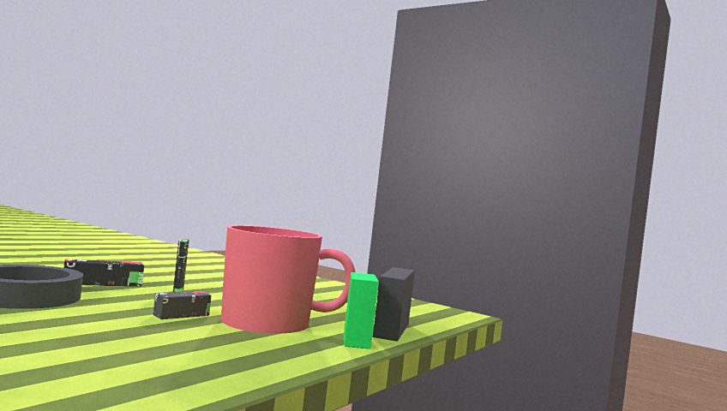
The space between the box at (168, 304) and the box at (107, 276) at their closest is 13.3 centimeters.
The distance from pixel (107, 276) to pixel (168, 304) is 16.2 centimeters.
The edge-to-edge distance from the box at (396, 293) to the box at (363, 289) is 0.7 centimeters.
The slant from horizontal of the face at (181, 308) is 90°.
